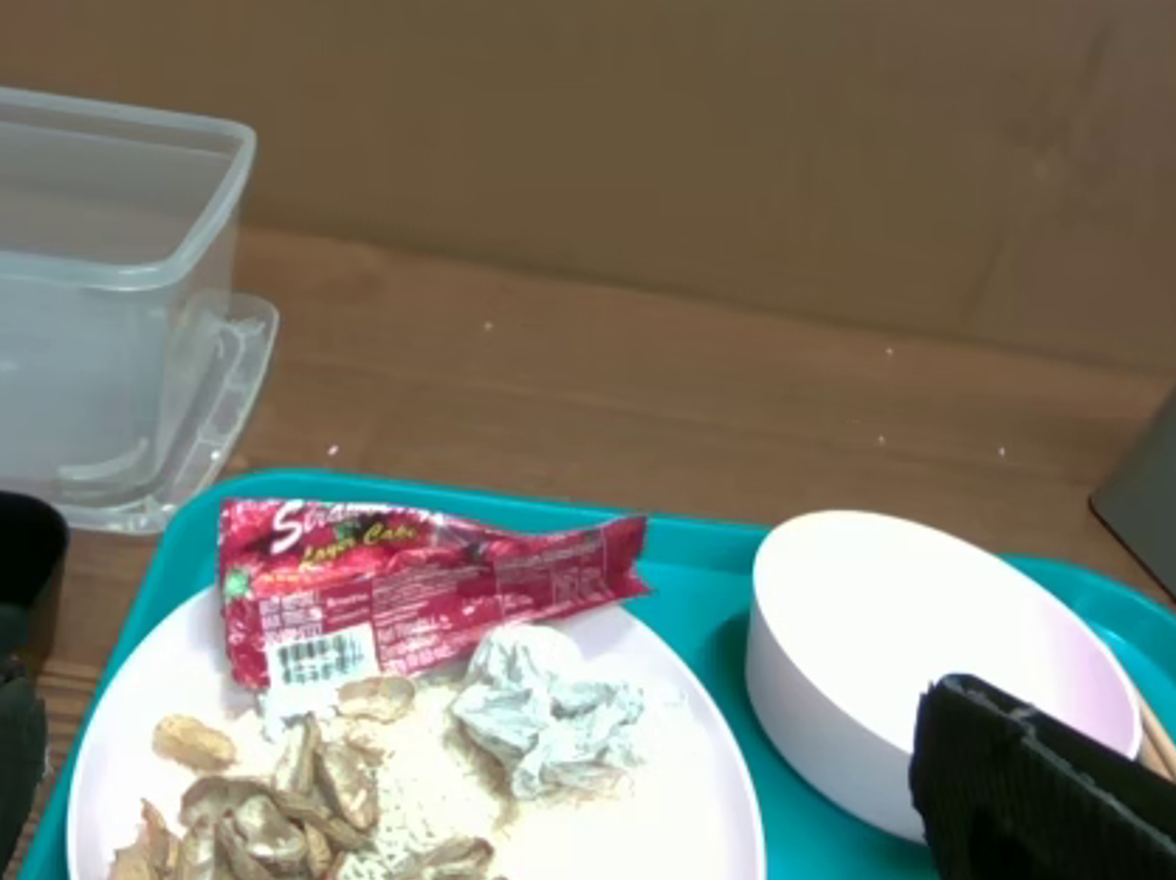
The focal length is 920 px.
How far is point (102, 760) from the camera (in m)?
0.244
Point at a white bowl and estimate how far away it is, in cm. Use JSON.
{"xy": [895, 607], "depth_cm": 34.9}
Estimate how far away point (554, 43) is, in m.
0.548
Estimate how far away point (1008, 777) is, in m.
0.079
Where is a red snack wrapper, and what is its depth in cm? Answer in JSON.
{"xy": [370, 585], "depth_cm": 28.4}
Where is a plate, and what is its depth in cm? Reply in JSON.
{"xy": [170, 681], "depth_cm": 27.3}
